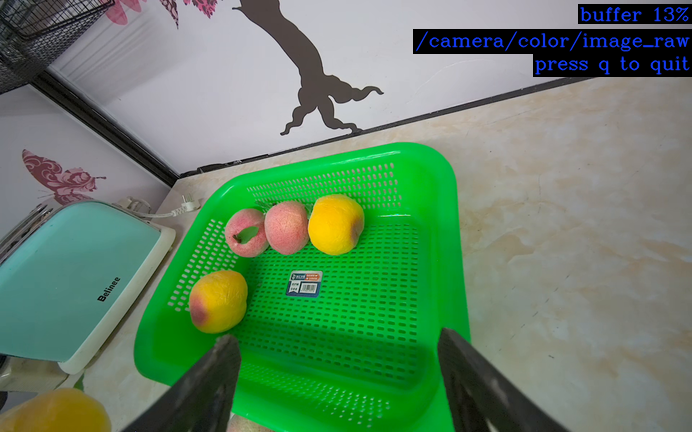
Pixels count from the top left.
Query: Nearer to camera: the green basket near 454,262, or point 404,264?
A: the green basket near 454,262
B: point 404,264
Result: A
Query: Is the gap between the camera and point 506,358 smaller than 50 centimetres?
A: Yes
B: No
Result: A
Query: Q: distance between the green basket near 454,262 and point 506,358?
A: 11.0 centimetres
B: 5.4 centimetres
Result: A
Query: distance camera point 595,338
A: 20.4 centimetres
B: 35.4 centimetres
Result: A
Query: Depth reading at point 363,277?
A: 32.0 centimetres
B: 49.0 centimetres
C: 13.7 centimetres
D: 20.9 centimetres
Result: A
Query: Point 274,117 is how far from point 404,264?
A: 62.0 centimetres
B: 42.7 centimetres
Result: B
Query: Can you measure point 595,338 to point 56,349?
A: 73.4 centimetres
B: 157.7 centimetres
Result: A
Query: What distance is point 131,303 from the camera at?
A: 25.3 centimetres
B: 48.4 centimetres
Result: B
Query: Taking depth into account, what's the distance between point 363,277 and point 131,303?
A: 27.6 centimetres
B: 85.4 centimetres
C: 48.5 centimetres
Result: C
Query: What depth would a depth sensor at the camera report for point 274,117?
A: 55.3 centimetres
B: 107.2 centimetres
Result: A
